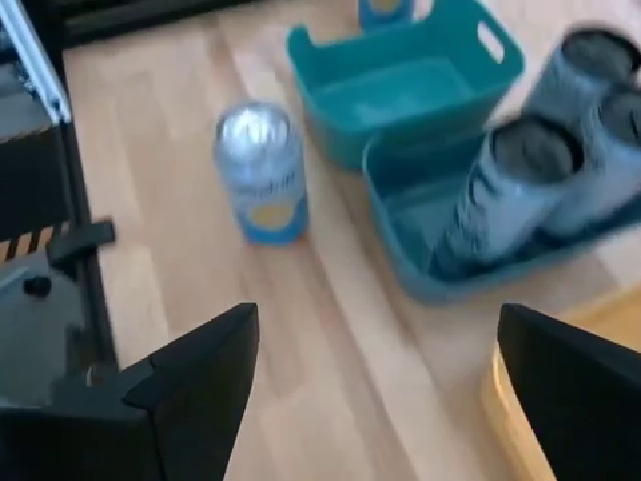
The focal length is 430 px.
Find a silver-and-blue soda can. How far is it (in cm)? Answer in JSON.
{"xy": [262, 170], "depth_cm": 30.7}
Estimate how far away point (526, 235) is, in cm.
29.3
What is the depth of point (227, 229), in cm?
40.4
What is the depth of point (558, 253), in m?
0.308
